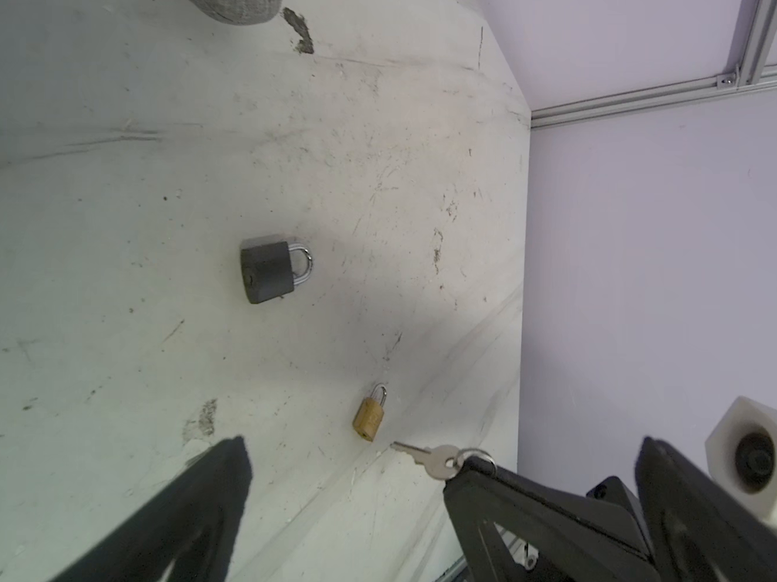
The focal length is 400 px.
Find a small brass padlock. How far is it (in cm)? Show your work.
Position in the image: (370, 418)
Opposite edges: (360, 436), (384, 384)
Size in the image = √((384 − 360)² + (436 − 384)²) = 57 px
Real size ≈ 4.7 cm
Distance from the camera = focal length × real size / size in the image = 400 × 4.7 / 57 = 33.0 cm
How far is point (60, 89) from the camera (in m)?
0.17
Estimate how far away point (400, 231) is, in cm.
39.4
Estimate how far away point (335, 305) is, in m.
0.31
